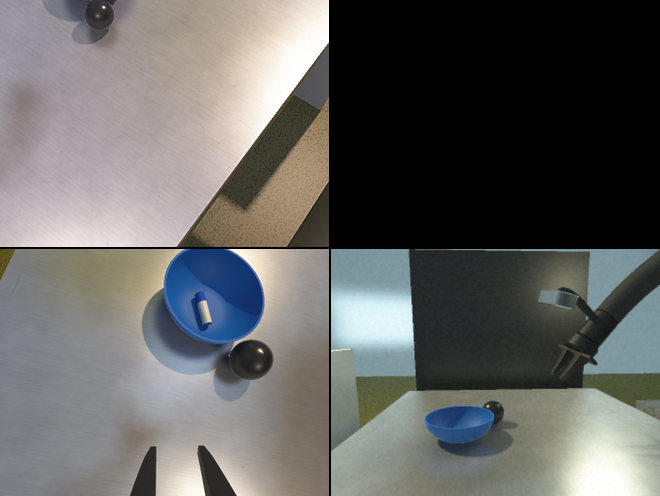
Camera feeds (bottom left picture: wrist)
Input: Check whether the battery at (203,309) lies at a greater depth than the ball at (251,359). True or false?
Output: True.
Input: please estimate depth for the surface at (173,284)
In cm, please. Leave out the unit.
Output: 27.3
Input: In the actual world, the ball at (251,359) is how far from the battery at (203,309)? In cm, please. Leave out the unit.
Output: 10.1
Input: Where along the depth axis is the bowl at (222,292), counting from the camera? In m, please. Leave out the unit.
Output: 0.302
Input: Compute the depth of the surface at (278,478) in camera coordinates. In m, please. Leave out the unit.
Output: 0.272
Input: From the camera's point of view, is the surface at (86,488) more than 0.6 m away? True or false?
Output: False.
